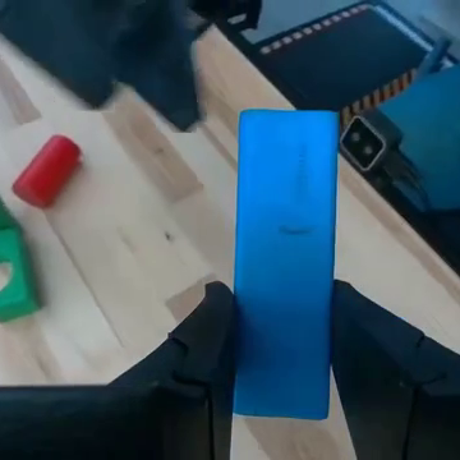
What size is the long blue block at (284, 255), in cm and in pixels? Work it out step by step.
Real size ≈ 7.3 cm
Edges: (279, 416), (289, 111)
Size in the image = √((289 − 279)² + (416 − 111)²) = 305 px
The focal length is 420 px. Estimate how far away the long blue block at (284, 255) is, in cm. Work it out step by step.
Depth = focal length × real size / size in the image = 420 × 7.3 / 305 = 10.1 cm
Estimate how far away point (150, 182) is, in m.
0.380
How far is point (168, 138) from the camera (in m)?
0.406
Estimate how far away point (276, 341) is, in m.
0.098
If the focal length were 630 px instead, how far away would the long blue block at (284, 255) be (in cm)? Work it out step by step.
Depth = focal length × real size / size in the image = 630 × 7.3 / 305 = 15.1 cm
